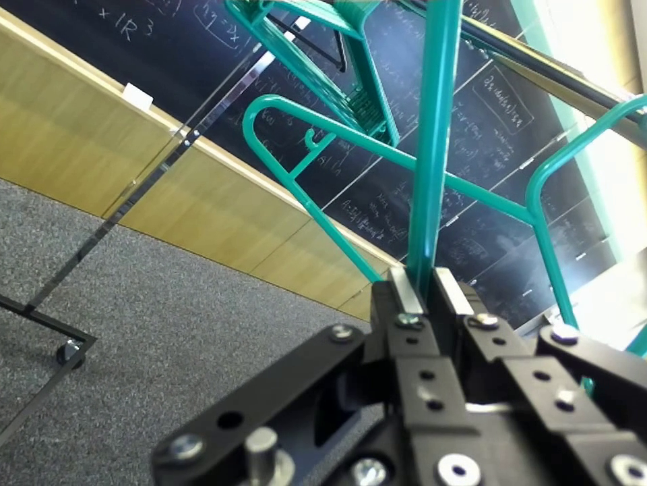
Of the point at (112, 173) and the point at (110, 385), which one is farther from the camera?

the point at (112, 173)

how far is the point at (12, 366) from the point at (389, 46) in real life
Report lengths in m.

2.1 metres

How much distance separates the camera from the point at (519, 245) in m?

4.3 metres

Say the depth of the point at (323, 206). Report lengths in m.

3.0 metres

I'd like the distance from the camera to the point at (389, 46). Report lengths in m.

2.3 metres

